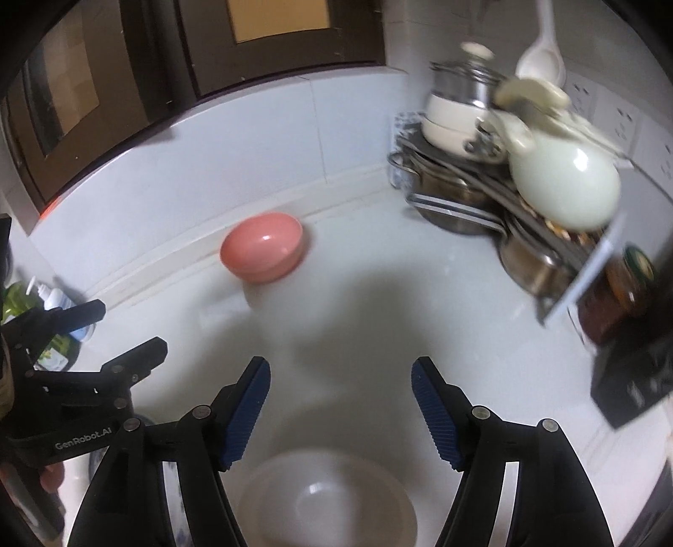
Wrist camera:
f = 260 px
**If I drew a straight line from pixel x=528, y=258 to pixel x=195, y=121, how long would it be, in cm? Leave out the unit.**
50.7

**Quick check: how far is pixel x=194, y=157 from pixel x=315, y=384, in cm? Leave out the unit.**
36.1

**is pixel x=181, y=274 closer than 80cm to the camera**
Yes.

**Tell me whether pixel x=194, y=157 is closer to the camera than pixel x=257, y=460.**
No.

